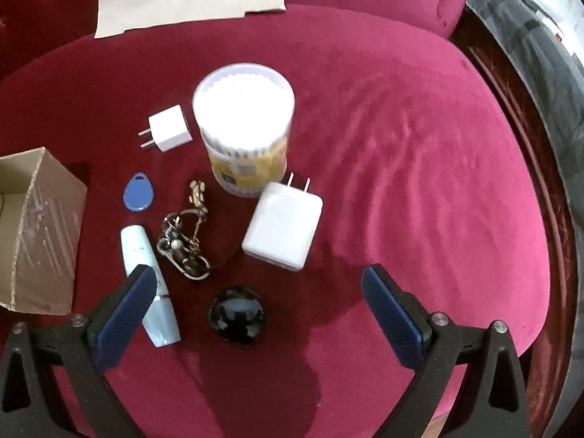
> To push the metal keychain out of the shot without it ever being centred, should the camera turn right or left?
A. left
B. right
B. right
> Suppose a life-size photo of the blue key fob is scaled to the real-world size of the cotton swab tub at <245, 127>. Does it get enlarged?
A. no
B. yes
B. yes
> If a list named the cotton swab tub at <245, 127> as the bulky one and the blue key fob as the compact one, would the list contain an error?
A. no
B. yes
A. no
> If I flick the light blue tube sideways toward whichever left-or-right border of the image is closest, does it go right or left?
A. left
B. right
A. left
